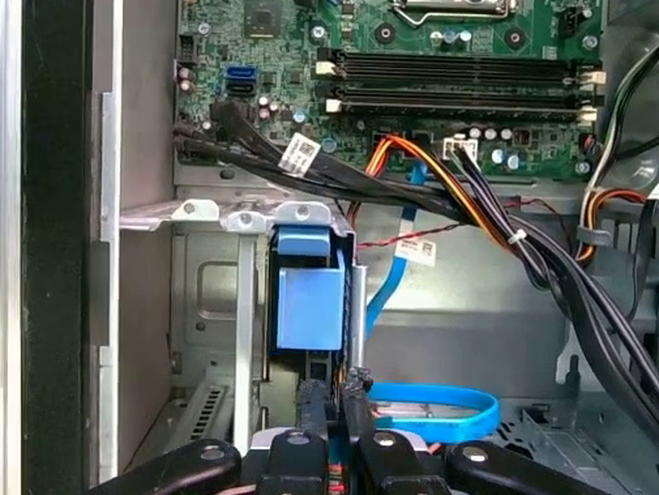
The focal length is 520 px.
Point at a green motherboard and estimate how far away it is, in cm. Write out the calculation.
Position in the image: (243, 18)
Opposite edges: (181, 20), (601, 31)
Apparent size = √((601 - 181)² + (31 - 20)²) = 420 px
Real size ≈ 24.3 cm
Distance from the camera = focal length × real size / apparent size = 520 × 24.3 / 420 = 30.1 cm
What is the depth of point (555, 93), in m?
0.29
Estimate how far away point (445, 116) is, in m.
0.29
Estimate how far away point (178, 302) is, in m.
0.32
